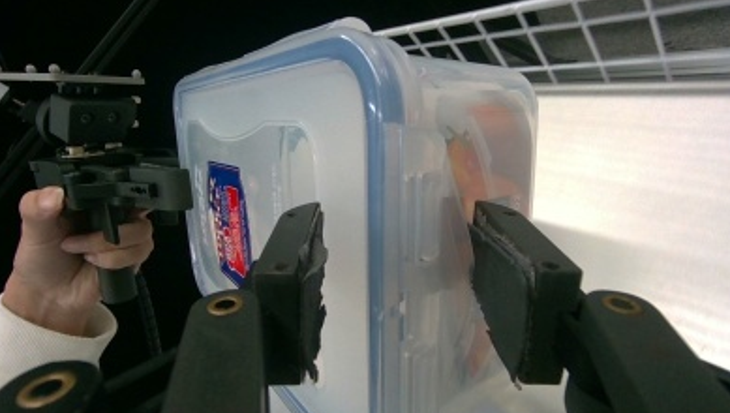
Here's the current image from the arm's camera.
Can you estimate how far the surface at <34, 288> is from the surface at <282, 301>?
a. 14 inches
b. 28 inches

a.

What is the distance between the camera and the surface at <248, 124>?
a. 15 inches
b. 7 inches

b.

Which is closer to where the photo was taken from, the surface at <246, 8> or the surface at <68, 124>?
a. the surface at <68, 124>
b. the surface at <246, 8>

a.

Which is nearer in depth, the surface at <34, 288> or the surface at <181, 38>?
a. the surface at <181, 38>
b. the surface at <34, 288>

b.

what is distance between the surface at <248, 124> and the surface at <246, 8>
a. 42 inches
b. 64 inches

a.

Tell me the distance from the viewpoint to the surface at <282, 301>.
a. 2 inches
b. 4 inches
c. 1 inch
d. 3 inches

d.

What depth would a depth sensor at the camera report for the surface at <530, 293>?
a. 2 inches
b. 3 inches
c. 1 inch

b.

